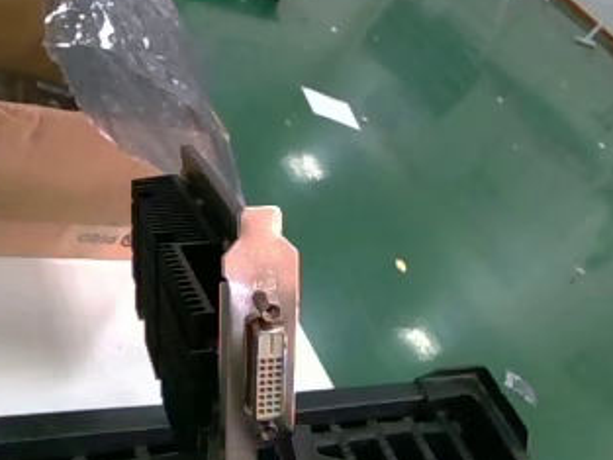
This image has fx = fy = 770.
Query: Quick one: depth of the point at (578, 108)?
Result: 5.30 meters
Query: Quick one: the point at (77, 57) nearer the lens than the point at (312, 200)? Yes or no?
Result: yes
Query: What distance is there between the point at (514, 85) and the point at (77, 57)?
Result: 4.77 meters
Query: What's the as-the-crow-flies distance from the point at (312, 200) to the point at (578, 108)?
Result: 3.40 meters
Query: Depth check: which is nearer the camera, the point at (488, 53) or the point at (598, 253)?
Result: the point at (598, 253)
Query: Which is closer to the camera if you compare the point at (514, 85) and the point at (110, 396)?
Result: the point at (110, 396)
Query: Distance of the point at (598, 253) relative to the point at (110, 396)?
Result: 3.38 meters
